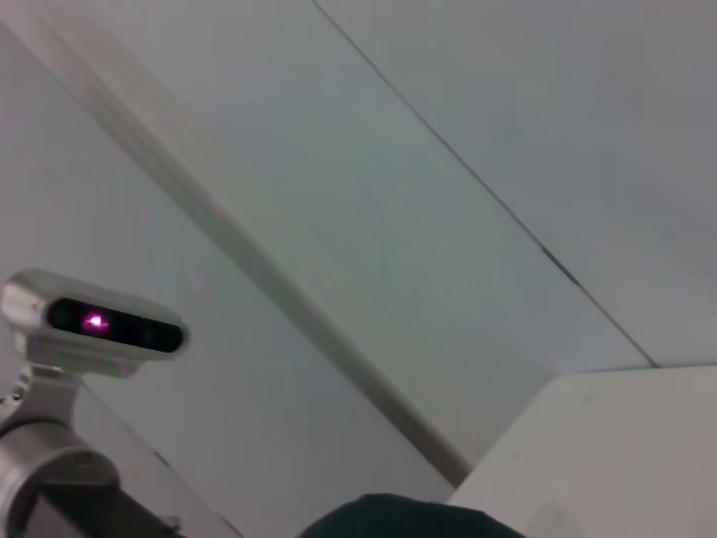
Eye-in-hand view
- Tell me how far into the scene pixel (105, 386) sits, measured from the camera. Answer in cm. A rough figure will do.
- Around 120 centimeters
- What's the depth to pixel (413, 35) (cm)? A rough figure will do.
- Around 48 centimeters
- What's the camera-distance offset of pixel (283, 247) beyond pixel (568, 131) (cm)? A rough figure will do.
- Around 56 centimeters
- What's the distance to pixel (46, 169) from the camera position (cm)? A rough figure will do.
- Around 115 centimeters
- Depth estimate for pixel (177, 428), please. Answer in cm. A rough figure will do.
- Around 122 centimeters
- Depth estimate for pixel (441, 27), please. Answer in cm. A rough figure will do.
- Around 45 centimeters
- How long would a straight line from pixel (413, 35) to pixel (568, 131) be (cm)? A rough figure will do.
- Around 13 centimeters
